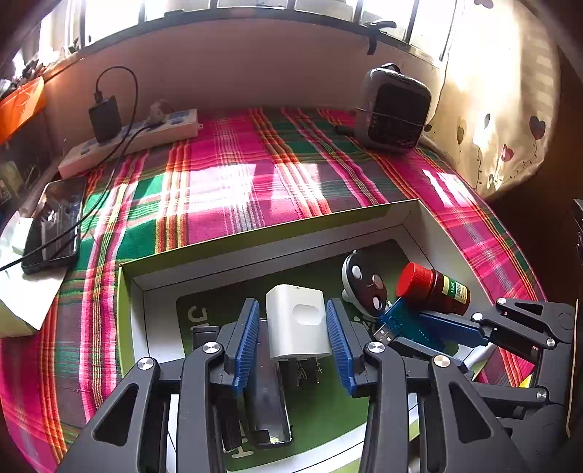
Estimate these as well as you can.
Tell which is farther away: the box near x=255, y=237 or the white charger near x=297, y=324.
The box.
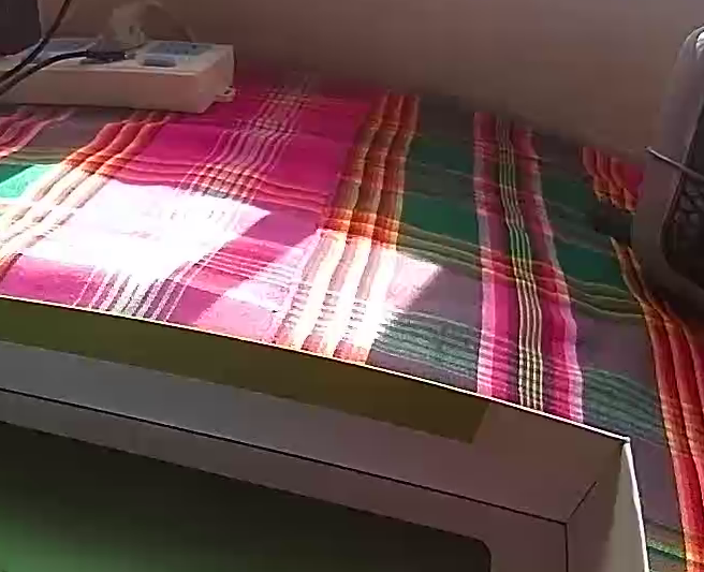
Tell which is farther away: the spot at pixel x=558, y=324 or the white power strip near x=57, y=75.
The white power strip near x=57, y=75.
